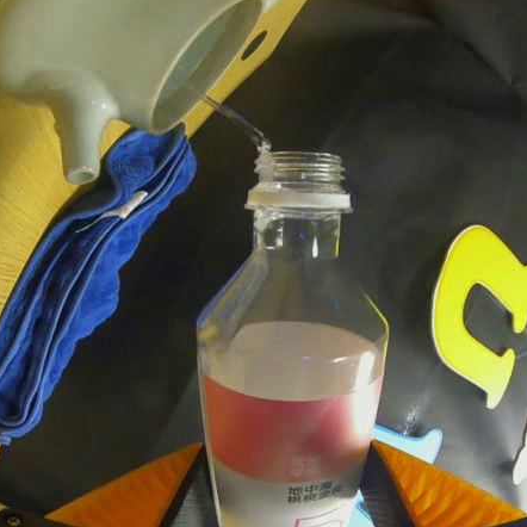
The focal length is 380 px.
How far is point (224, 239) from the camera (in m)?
0.519
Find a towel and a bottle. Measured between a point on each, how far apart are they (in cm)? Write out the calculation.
Towel: pixel (62, 302), depth ~ 25.6 cm
Bottle: pixel (290, 322), depth ~ 10.0 cm
Gap across the image ~ 17.0 cm
Depth gap = 25.6 - 10.0 = 15.6 cm
Distance = sqrt(gap across the image**2 + depth gap**2) = sqrt(17.0**2 + 15.6**2) = 23.1 cm
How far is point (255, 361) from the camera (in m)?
0.097
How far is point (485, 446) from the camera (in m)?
0.695
